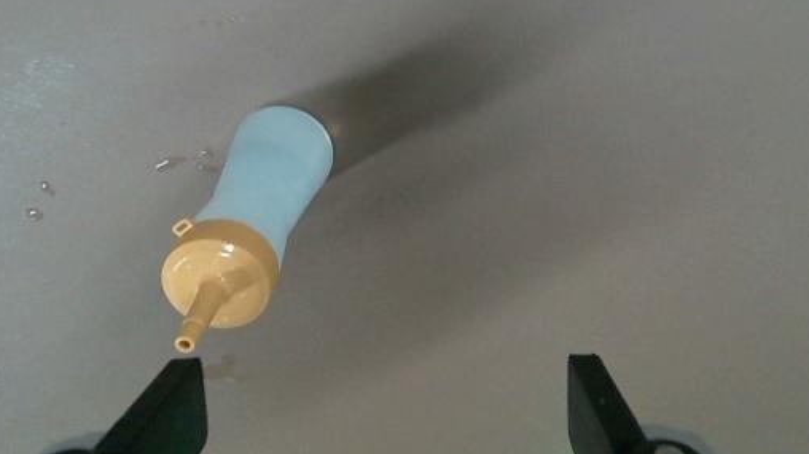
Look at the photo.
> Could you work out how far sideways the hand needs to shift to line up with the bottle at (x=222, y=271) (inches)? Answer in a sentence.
The sideways correction needed to align the end effector with the bottle at (x=222, y=271) is 3.5in to the left.
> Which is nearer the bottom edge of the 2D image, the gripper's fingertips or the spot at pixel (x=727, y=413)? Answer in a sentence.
The spot at pixel (x=727, y=413) is nearer the bottom of the 2D image than the gripper's fingertips.
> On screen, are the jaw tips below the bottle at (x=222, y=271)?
Yes.
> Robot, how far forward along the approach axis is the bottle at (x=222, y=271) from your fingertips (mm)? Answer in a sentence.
The along-axis distance from the fingertips to the bottle at (x=222, y=271) works out to 133mm.
